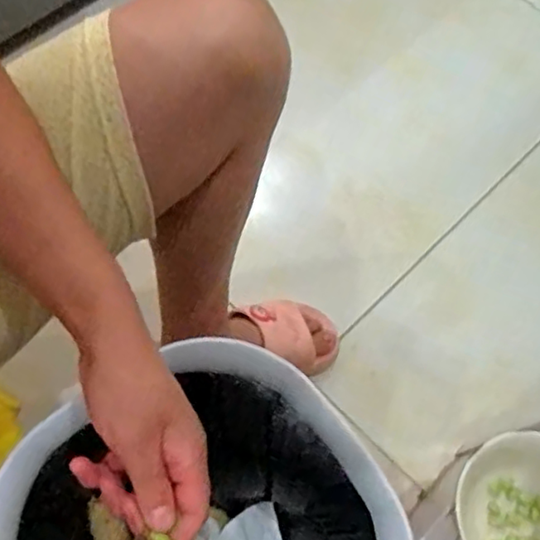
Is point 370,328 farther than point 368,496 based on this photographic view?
Yes

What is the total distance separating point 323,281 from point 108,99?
20.57 inches

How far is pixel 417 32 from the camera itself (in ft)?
3.561

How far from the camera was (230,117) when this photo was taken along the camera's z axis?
44.4cm

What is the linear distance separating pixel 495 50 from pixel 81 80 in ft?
2.853

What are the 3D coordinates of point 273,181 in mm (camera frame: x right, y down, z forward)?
(3, -127, 902)

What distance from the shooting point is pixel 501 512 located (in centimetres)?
60.9

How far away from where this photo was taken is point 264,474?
50.8cm

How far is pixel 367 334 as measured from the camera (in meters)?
0.867

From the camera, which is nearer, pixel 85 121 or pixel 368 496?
pixel 85 121

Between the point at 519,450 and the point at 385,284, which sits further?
the point at 385,284

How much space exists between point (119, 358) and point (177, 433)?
0.054 meters

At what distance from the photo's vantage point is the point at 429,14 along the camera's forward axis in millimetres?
1110

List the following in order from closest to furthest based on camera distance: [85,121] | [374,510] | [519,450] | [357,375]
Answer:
[85,121] < [374,510] < [519,450] < [357,375]

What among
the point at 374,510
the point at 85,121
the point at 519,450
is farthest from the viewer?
the point at 519,450

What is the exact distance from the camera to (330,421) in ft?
1.547

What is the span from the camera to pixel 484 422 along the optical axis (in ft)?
2.562

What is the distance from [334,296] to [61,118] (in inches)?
21.15

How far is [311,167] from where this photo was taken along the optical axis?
3.012ft

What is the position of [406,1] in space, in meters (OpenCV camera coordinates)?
(0.234, -0.469, 1.124)

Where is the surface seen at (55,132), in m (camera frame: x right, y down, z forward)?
(-0.145, -0.092, 0.409)

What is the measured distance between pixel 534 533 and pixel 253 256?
0.464 metres

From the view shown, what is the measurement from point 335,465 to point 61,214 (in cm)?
27.7
